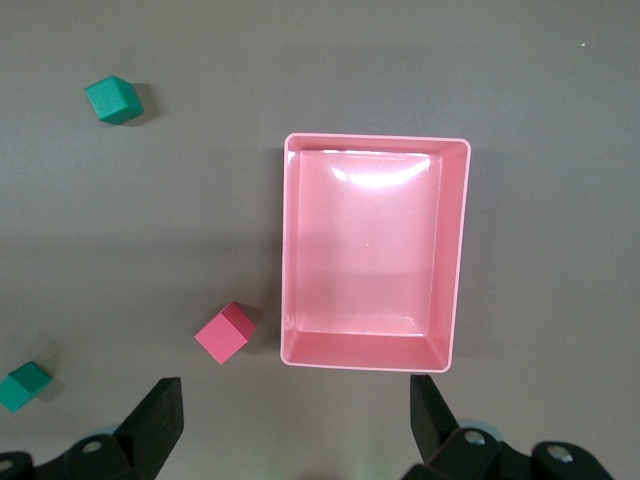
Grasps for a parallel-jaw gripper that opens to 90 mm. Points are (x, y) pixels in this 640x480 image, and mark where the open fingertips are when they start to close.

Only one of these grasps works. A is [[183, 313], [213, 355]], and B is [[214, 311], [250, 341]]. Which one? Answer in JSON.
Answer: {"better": "B", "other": "slips"}

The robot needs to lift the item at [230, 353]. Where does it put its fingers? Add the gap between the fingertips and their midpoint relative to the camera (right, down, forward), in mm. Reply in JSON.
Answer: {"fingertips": [[211, 310], [241, 351]], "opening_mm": 82, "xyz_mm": [-152, 142, 614]}

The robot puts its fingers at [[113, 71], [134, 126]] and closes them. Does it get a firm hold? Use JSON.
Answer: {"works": true}

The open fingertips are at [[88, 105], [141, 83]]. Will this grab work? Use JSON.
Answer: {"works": true}

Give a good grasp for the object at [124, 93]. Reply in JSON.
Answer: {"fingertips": [[110, 128], [125, 75]]}

